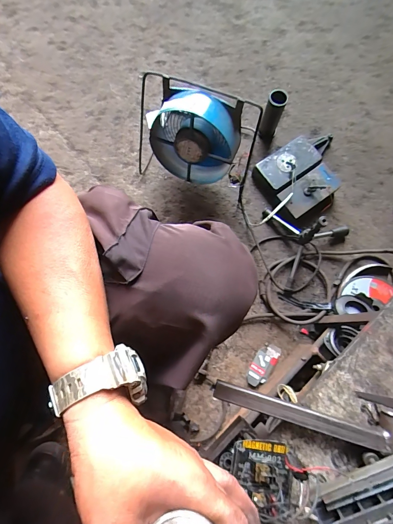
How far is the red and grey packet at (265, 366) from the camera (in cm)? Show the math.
Opposite edges: (274, 345), (250, 386)
Actual size: about 11.6 cm
Size in the image = sqrt((274 - 250)^2 + (386 - 345)^2) = 48 px
Focal length: about 290 px
Depth = focal length * actual size / size in the image = 290 * 11.6 / 48 = 70.1 cm
